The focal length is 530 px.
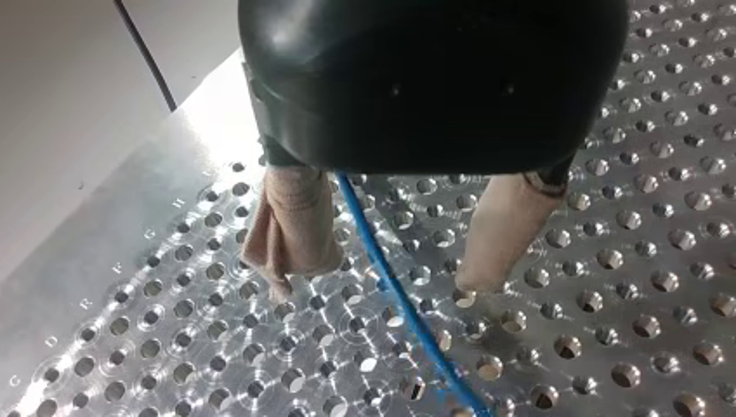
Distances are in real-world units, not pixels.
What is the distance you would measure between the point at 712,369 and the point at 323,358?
134 millimetres

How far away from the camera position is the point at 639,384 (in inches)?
6.93

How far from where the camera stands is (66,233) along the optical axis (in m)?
0.258

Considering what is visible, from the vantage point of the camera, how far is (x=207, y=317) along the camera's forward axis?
21.9 centimetres

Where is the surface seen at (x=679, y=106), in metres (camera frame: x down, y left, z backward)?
(-0.052, -0.136, -0.235)

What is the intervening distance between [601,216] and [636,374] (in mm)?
64

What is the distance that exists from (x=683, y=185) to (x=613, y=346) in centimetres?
7.7

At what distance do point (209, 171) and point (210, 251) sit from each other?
0.158 ft

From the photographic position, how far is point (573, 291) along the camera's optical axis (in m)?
0.198

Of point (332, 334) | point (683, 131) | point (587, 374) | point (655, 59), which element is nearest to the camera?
point (587, 374)

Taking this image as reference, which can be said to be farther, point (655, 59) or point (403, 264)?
point (655, 59)

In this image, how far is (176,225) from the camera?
0.817ft

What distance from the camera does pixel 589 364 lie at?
0.597 feet

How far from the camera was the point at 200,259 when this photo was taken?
0.773 feet

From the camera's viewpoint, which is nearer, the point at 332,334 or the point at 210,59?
the point at 332,334

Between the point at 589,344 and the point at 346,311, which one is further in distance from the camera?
the point at 346,311

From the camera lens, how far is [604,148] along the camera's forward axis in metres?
0.230

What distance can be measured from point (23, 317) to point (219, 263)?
9.1 cm

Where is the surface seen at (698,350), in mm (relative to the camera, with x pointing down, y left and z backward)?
(43, -110, -180)

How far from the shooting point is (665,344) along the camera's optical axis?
0.181 m

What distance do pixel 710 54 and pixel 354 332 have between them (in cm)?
21.0

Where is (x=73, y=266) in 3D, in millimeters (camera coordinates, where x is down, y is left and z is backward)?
(19, 139, -246)

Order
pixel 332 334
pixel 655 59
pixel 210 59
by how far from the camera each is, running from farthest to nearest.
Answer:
pixel 210 59, pixel 655 59, pixel 332 334
